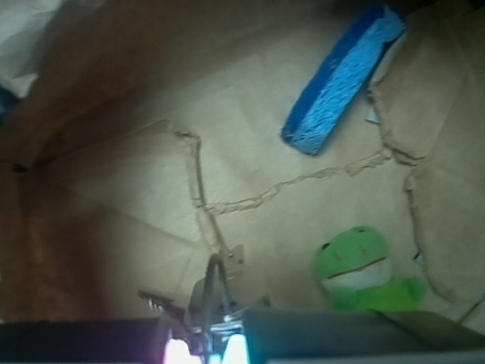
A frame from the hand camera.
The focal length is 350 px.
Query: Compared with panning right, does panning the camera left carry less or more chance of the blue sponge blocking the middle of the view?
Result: Less.
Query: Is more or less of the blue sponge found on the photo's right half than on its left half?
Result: More.
